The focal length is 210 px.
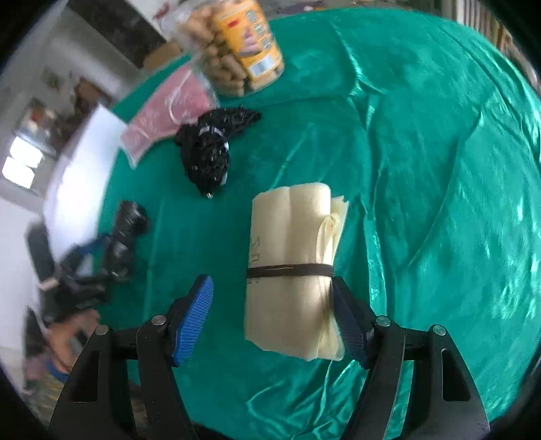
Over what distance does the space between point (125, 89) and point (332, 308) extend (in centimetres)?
423.3

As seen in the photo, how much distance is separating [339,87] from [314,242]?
0.185 meters

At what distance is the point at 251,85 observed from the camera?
0.719 ft

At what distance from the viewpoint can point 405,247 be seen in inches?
5.02

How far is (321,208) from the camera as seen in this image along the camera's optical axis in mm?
118

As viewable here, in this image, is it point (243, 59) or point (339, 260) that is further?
point (243, 59)

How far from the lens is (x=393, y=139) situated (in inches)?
5.94

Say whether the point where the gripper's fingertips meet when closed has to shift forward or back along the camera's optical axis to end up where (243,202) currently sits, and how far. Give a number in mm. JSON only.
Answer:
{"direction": "forward", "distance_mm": 59}

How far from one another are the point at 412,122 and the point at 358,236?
12.8 cm

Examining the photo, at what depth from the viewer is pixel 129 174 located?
29.7cm

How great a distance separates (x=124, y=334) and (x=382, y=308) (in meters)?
0.152

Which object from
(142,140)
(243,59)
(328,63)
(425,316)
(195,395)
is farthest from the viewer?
(142,140)

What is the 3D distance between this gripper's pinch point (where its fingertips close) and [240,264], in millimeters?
50

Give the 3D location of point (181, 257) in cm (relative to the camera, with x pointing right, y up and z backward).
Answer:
(-8.9, -3.3, -20.0)

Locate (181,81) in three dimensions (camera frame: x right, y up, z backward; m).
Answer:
(-0.106, 0.174, -0.195)

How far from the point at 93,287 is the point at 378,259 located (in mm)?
276

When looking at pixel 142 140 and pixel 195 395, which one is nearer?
pixel 195 395

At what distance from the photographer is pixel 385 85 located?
0.167 meters

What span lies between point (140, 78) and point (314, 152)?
3.769m

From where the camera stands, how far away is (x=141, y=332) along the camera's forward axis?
0.204ft

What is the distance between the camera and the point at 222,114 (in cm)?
19.8

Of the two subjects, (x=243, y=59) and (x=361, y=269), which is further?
(x=243, y=59)

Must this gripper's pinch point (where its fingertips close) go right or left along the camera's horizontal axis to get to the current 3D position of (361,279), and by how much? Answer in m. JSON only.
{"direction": "right", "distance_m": 0.064}

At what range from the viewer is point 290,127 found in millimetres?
193

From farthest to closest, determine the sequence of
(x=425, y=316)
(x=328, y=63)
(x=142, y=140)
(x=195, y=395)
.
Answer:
(x=142, y=140)
(x=328, y=63)
(x=195, y=395)
(x=425, y=316)

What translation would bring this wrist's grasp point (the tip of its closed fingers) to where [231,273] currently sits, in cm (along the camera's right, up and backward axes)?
(-3.2, -0.5, -4.4)

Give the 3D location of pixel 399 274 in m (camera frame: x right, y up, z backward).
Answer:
(0.092, -0.035, -0.124)
